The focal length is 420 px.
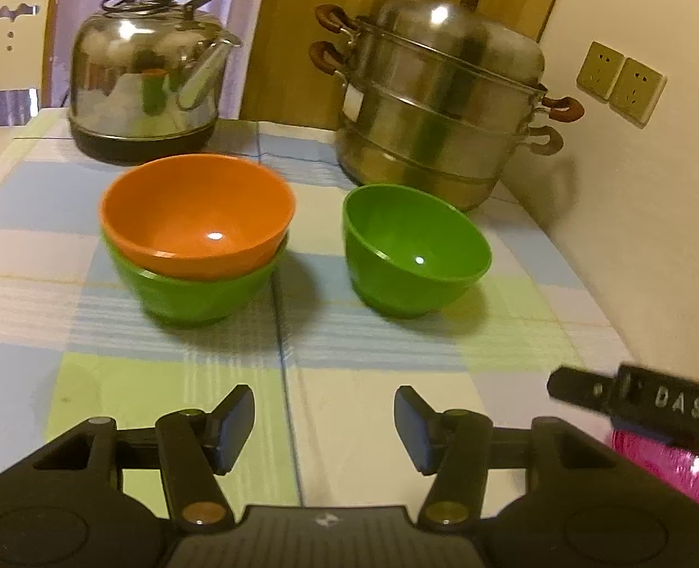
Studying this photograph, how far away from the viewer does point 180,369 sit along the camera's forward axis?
294mm

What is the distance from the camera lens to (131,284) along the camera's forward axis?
0.900ft

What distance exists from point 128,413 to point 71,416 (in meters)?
0.04

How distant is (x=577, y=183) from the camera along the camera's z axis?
0.60m

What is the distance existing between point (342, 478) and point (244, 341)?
13.8 cm

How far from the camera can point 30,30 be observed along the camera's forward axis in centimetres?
90.4

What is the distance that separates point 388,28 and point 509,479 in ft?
1.63

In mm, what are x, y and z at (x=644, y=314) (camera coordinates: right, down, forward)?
(411, 39, 471)

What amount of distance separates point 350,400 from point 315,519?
10.52 inches

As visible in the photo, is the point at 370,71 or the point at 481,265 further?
the point at 370,71

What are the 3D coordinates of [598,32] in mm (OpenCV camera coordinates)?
(428, -426, 516)

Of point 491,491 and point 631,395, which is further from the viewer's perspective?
point 491,491

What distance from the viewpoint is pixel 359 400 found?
320mm

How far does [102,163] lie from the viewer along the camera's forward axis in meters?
0.46

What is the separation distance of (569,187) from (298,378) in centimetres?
55.9

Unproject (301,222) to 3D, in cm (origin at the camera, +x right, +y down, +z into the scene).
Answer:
(-5.6, -7.2, 48.0)

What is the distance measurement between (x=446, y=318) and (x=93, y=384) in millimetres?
334

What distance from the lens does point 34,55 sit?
96.8 cm

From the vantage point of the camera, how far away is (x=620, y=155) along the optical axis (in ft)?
1.68

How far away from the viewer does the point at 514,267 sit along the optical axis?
21.34 inches

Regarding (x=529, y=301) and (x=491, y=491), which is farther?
(x=529, y=301)

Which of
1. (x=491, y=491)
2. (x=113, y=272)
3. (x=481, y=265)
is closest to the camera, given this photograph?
(x=491, y=491)

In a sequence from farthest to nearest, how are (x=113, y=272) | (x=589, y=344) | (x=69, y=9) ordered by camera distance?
(x=69, y=9)
(x=589, y=344)
(x=113, y=272)
